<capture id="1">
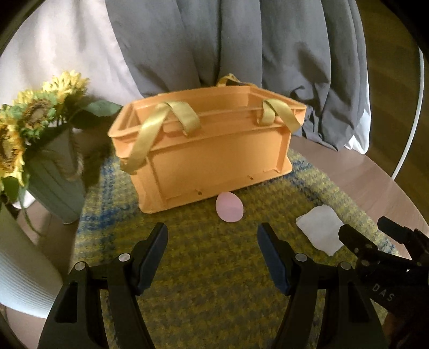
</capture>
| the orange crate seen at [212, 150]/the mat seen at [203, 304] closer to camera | mat |
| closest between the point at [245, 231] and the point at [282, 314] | point at [282, 314] |
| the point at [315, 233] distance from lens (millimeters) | 198 |
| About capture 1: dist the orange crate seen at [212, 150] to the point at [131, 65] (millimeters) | 315 |
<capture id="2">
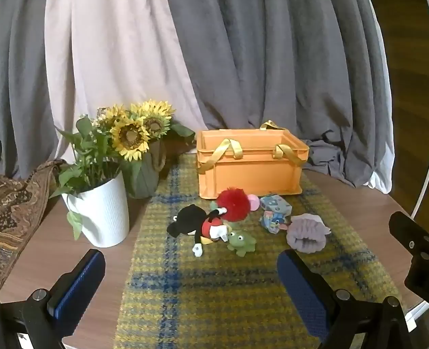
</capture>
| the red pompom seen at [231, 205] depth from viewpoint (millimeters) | 436 |
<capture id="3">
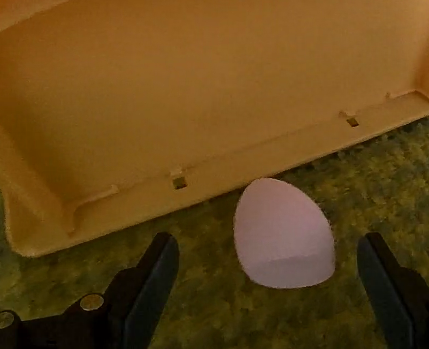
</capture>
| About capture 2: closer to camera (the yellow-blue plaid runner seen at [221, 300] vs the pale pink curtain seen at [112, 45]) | yellow-blue plaid runner |
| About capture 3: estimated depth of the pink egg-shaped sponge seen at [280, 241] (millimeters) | 113 |
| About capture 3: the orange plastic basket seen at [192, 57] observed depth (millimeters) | 107 |
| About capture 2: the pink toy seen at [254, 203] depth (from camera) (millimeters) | 486 |
